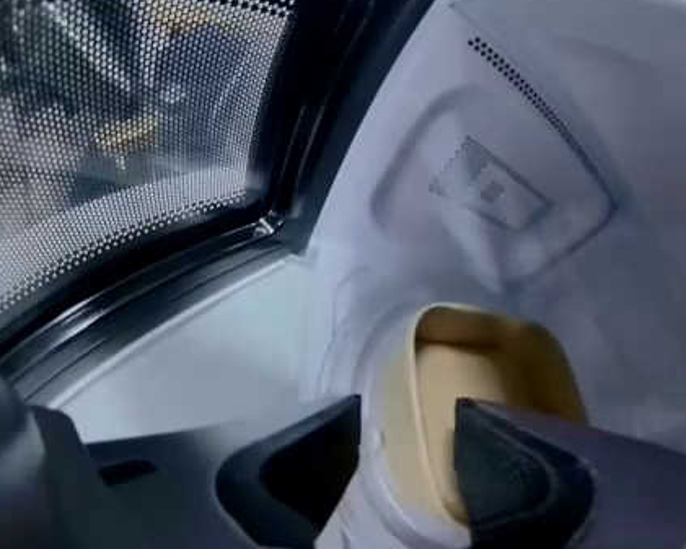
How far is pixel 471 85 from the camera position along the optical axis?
10.8cm

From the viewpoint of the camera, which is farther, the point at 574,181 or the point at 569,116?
the point at 574,181

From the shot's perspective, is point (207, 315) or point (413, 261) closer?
point (207, 315)

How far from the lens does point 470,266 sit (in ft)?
0.80

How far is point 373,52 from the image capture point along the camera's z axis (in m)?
0.10

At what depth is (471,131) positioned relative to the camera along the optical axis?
0.475 ft

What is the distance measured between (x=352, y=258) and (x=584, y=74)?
0.708 feet

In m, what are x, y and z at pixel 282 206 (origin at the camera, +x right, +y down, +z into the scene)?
(-0.044, -0.049, 0.178)

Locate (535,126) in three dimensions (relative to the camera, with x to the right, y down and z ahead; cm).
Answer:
(12.5, -10.5, 11.9)

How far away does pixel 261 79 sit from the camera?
104 millimetres

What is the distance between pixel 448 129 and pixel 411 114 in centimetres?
3.5

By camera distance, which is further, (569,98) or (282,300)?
(282,300)

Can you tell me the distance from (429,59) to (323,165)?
0.301 ft

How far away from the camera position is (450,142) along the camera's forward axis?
155mm

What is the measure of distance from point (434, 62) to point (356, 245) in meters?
0.14

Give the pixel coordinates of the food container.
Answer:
(488,357)

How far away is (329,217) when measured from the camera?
0.20 meters

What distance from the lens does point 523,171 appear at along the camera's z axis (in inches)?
6.40
